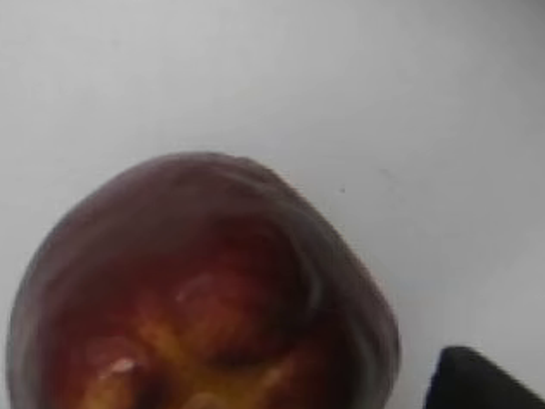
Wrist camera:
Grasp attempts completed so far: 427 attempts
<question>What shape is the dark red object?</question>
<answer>It is roundish, with bumpy lobes on the part near the bottom of the photo.</answer>
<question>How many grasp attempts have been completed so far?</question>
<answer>427 attempts</answer>
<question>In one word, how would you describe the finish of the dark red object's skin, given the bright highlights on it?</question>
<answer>Shiny</answer>
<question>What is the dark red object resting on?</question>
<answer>A plain pale surface</answer>
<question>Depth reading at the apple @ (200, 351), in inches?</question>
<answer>about 4.4 in</answer>
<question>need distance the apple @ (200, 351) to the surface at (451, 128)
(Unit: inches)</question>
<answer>about 3.7 in</answer>
